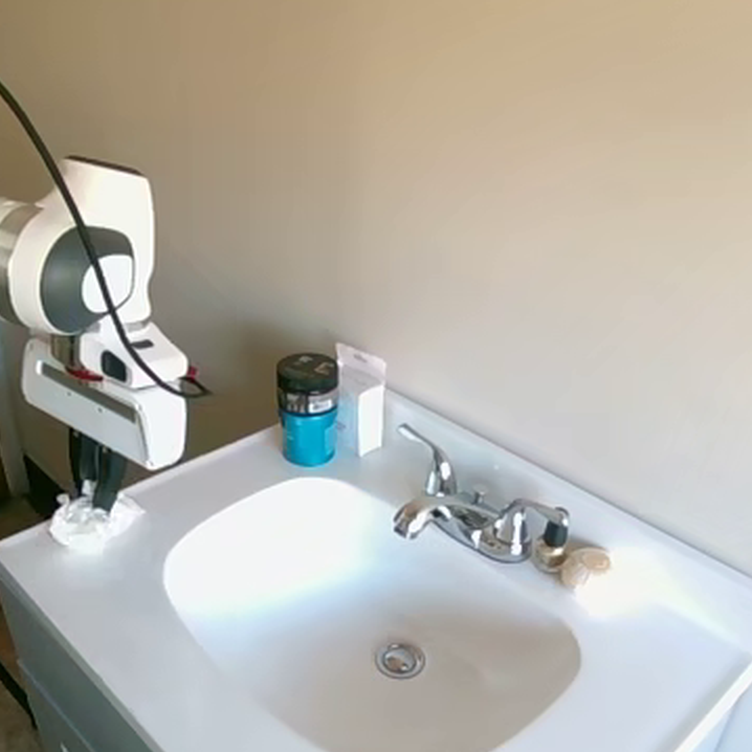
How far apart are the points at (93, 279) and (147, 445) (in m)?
0.16
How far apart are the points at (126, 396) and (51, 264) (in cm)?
15.0
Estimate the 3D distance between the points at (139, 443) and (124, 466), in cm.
7.4
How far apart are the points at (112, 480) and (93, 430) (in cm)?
5.5
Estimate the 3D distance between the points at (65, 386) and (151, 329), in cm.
10.6
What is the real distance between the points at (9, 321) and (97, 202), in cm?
11.8
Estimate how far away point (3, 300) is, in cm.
61.8
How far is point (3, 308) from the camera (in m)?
0.62
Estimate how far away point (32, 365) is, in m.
0.81
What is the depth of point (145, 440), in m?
0.73
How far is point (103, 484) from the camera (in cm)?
80.9
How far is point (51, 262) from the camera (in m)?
0.60
